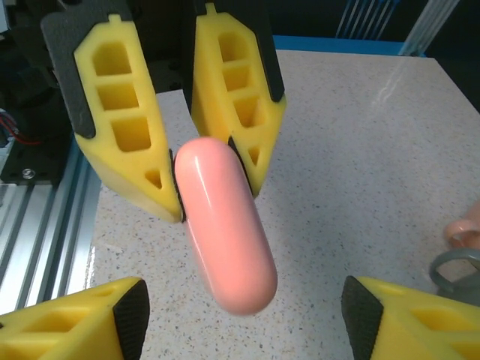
Distance the end effector must still advance to come level with the mug located at (463, 290)?
The mug located at (463, 290) lies ahead of the gripper tips, along the gripper axis, by 16.6 centimetres.

Is the mug located at (463, 290) right of the gripper or left of it?
With respect to the fingers, the mug located at (463, 290) is located on the right.

